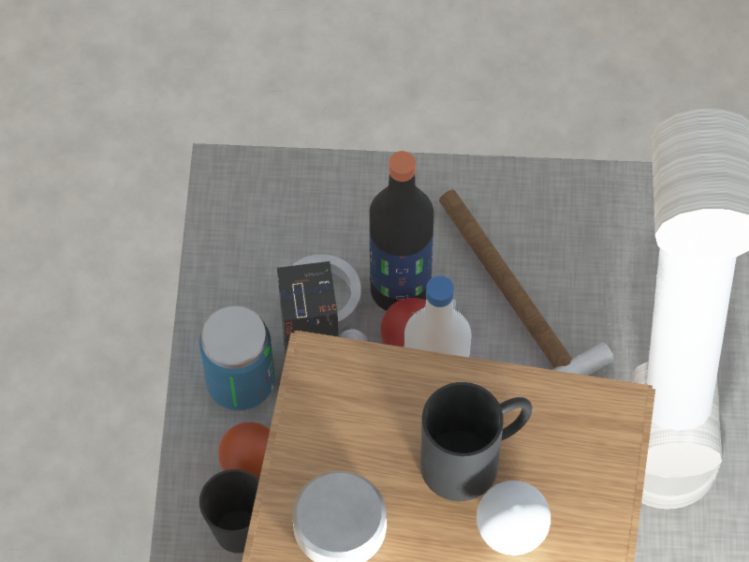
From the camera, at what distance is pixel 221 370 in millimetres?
2549

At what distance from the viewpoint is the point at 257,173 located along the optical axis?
110.20 inches

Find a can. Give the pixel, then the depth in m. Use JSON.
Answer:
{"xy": [339, 518], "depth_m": 1.975}

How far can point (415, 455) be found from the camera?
2042 millimetres

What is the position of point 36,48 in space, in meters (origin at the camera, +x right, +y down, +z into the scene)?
(-0.608, -0.418, 3.934)

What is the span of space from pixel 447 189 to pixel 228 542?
56.2 cm

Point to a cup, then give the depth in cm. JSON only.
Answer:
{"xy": [229, 507], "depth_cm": 256.9}

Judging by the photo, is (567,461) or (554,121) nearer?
(567,461)

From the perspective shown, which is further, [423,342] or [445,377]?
[423,342]

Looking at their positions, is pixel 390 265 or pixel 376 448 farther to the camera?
pixel 390 265

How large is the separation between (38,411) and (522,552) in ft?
5.821

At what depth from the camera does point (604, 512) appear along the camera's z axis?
2.014 metres

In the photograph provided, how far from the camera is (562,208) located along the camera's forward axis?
9.099 ft

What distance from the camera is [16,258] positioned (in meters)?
3.734

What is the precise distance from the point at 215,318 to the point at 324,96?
1.378m

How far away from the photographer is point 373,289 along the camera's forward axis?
2692mm

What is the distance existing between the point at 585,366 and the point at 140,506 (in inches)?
43.79

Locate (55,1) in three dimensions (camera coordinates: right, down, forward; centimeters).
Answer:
(-58.0, -50.9, 398.2)

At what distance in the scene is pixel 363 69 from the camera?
3910 mm
